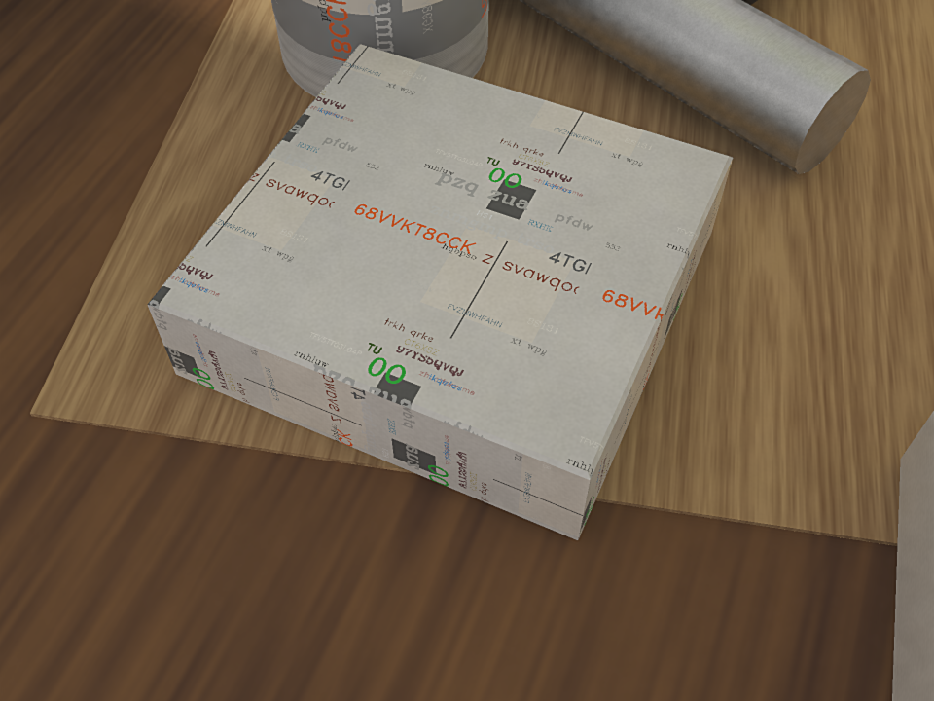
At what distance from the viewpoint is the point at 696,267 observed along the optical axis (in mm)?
226

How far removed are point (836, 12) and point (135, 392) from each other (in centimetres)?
21.0

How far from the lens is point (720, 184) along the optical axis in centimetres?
21.0

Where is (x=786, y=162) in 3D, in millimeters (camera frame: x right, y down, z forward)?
(74, -43, 237)

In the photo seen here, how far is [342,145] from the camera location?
0.709 ft

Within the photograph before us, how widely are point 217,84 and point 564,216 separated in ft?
0.37

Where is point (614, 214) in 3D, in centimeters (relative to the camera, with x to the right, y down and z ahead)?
(2.9, -2.7, 20.4)

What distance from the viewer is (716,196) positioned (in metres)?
0.21

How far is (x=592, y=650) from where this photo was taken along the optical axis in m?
0.18

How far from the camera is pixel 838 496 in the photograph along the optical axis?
0.642ft

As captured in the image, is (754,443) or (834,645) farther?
(754,443)

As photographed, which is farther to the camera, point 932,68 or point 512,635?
point 932,68

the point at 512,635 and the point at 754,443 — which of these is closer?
the point at 512,635

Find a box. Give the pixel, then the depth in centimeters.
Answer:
(449, 280), 19.5 centimeters

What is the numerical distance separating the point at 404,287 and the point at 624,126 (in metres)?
0.06

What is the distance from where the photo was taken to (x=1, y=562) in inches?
7.45

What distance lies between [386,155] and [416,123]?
0.45 inches

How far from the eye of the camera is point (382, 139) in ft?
0.71
